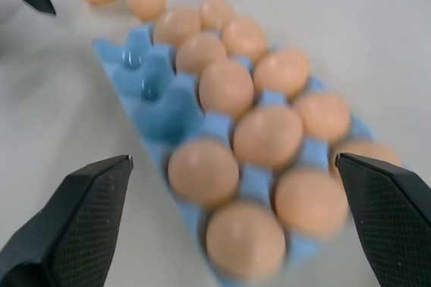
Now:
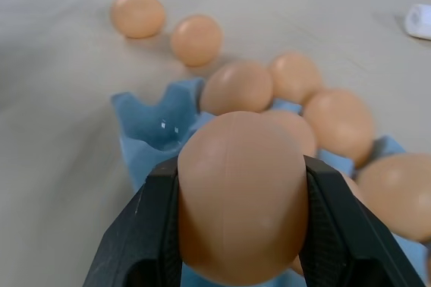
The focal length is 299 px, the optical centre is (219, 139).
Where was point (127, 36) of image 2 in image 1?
[91, 2]
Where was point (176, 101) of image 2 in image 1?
[136, 41]
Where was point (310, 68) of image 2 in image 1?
[226, 8]
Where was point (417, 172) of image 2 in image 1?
[284, 59]
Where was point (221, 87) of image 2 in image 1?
[165, 26]
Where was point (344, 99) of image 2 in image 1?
[245, 24]
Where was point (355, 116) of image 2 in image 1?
[253, 34]
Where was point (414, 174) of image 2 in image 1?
[282, 60]
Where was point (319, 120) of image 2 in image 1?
[231, 39]
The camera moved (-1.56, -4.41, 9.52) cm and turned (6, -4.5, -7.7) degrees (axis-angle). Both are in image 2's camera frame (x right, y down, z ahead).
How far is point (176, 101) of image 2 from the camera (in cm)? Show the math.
Match in image 1: (136, 41)
Lens distortion: small
Without the rotation = (136, 41) rotated by (-6, 4.5, 7.7) degrees = (174, 68)
Shift in y = 68 - 101 = -33 px
Pixels from centre = 68 - 139 = -71 px
Depth = (focal length * move down - pixels from centre * move ahead) / shift = (299 * (-4.41) - (-71) * 9.52) / (-33) = (-1318.59 - (-675.92)) / (-33) = -642.67 / (-33) = 19.5 cm
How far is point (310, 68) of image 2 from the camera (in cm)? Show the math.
Match in image 1: (226, 8)
Lens distortion: small
Without the rotation = (226, 8) rotated by (-6, 4.5, 7.7) degrees = (264, 47)
Shift in x = 264 - 310 = -46 px
Pixels from centre = 264 - 219 = 45 px
Depth = (focal length * move right - pixels from centre * move ahead) / shift = (299 * (-1.56) - 45 * 9.52) / (-46) = (-466.44 - 428.4) / (-46) = -894.84 / (-46) = 19.5 cm
